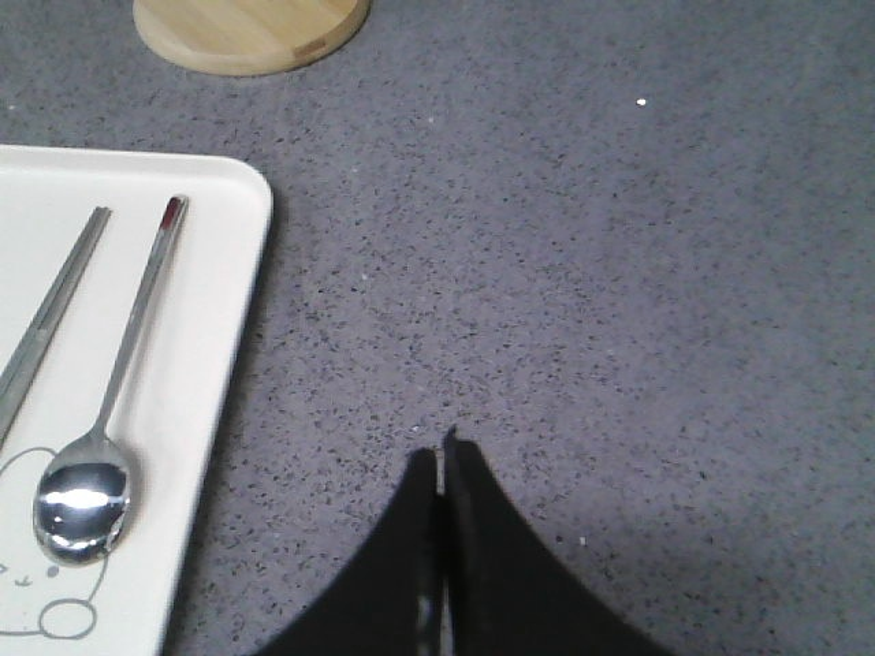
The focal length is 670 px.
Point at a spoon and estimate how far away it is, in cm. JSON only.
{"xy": [84, 492], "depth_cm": 25.9}
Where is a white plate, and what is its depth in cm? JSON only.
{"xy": [107, 607], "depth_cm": 24.8}
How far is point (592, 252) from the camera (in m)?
0.34
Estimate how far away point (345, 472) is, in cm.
27.8
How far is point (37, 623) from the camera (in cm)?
24.5
